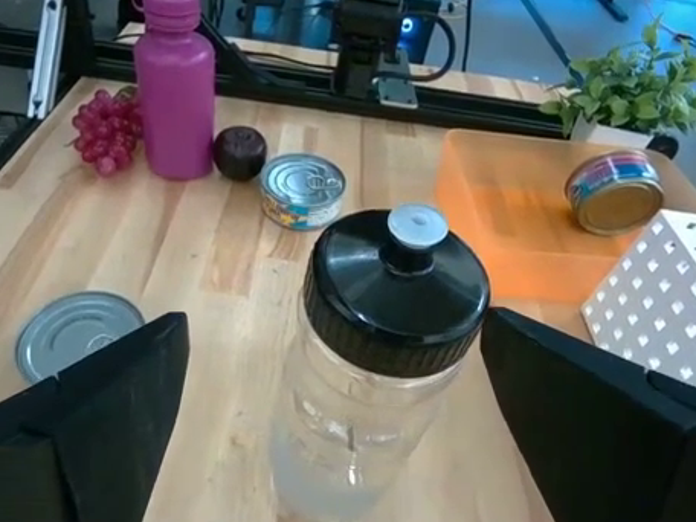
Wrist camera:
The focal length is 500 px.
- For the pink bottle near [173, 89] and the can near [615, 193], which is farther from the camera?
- the can
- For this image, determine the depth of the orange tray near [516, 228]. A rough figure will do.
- 55cm
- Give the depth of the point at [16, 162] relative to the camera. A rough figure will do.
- 48cm
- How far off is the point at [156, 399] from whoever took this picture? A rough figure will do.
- 8cm
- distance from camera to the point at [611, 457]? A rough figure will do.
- 7cm
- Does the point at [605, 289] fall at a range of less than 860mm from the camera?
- yes
